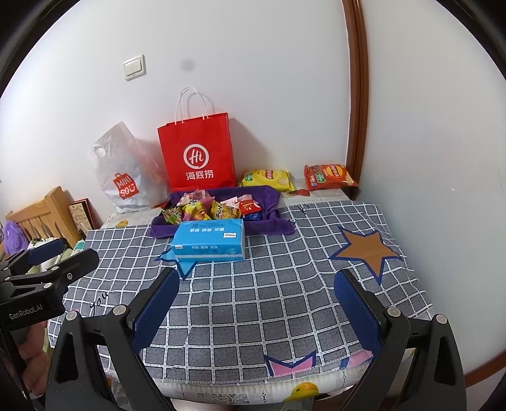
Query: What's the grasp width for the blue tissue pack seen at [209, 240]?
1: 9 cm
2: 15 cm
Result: 1: 9 cm
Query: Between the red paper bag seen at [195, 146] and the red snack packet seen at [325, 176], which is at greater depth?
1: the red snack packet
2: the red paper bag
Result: 1: the red snack packet
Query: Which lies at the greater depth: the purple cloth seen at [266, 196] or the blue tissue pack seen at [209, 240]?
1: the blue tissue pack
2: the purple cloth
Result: 2: the purple cloth
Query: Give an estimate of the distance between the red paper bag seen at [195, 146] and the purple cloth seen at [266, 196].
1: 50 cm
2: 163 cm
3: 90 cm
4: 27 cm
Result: 4: 27 cm
